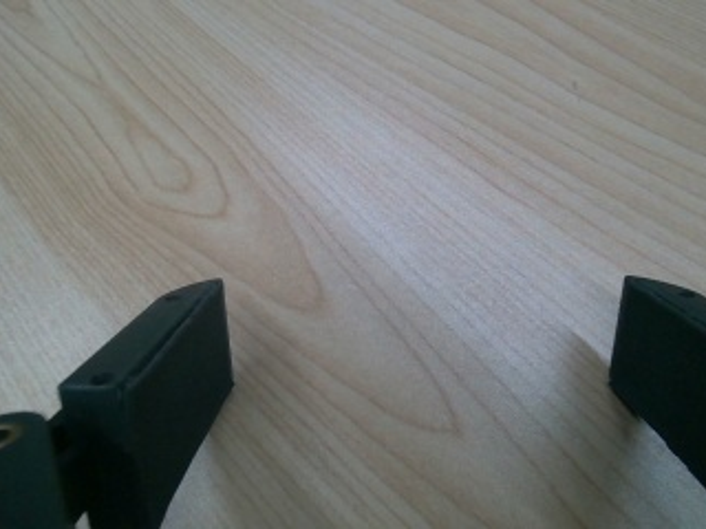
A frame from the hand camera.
point <499, 170>–point <460, 336> distance (centimetres)	5
depth at point <43, 281> (centimetres)	12
direct distance point <43, 281>–point <451, 243> (centimetres)	10
